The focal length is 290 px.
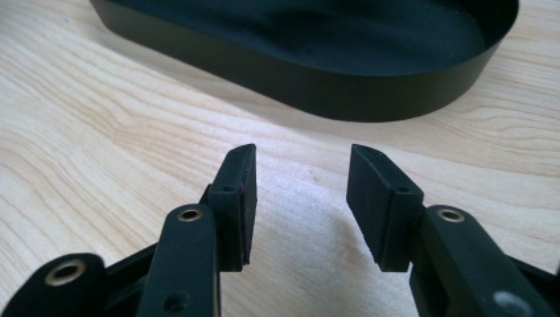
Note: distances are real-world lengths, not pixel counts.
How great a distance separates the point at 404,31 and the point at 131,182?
0.597ft

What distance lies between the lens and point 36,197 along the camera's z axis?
13.4 centimetres

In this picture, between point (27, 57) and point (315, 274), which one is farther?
point (27, 57)

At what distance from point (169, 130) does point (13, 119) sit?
96mm

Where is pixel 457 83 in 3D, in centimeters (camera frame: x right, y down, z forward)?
(8.4, -3.5, 13.5)

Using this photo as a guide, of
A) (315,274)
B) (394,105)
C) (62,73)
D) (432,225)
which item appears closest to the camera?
(432,225)

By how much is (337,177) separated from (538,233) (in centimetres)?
7.9

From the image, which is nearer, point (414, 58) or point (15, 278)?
point (15, 278)

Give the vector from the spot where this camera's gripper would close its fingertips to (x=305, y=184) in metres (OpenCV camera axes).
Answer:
(0.003, 0.005, 0.017)

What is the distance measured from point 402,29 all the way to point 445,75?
7.5 cm

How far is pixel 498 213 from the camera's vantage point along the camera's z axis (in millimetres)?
116

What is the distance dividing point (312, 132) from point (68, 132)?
0.435 ft

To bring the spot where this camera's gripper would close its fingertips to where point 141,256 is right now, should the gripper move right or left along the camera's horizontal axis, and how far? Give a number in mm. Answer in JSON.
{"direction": "left", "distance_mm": 40}

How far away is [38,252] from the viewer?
0.393ft

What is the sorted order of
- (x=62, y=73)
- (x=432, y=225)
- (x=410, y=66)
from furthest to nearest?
(x=62, y=73) → (x=410, y=66) → (x=432, y=225)

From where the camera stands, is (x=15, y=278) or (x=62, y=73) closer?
(x=15, y=278)

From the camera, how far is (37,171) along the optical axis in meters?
0.14

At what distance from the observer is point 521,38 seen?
174mm

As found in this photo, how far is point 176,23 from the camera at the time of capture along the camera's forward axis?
156mm

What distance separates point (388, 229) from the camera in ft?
0.25

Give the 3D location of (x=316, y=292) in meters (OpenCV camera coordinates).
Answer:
(0.013, 0.049, 0.104)

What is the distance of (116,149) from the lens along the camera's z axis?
0.15 meters

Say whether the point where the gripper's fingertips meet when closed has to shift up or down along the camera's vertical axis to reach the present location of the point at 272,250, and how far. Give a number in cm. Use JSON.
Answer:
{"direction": "down", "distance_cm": 3.0}

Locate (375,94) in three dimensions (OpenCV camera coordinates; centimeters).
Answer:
(4.3, -2.9, 12.8)

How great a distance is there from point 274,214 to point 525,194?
0.346ft

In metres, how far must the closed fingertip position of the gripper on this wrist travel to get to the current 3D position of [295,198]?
0.02

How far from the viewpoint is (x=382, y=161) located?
0.09m
